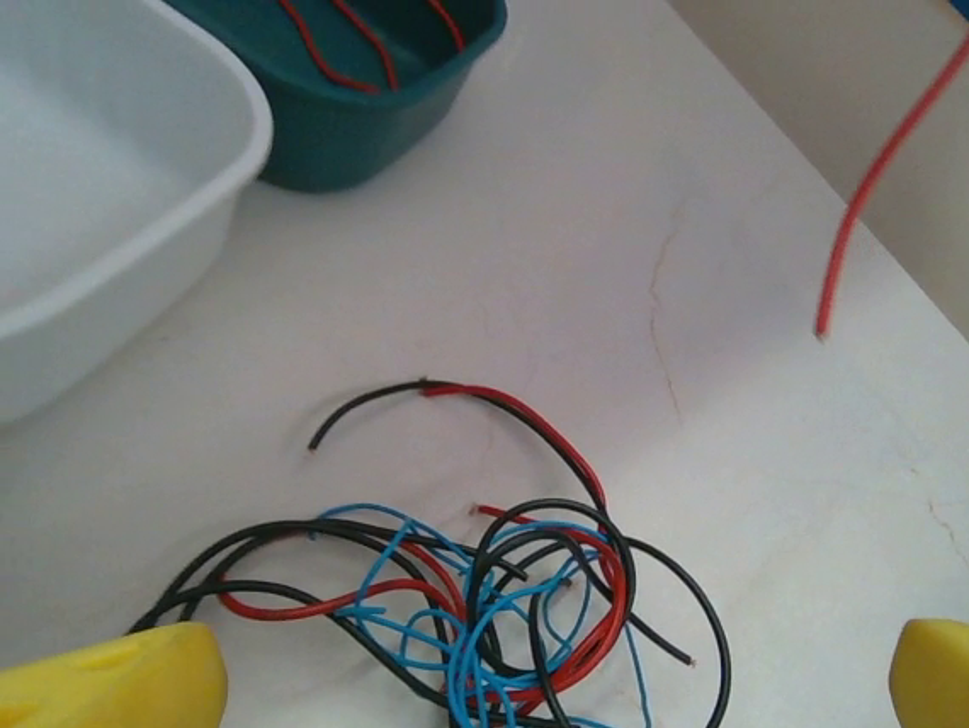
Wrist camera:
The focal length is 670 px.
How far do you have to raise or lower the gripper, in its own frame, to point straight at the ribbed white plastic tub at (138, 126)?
up by 5.9 cm
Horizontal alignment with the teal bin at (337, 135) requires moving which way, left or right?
left
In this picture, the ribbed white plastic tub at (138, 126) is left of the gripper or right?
left
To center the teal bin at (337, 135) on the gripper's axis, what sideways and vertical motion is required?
left by 8.5 cm and up by 5.5 cm
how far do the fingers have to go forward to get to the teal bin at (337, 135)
~21.3 cm
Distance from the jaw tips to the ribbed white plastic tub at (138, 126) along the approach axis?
~20.7 cm
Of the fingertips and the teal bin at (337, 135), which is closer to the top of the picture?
the teal bin at (337, 135)
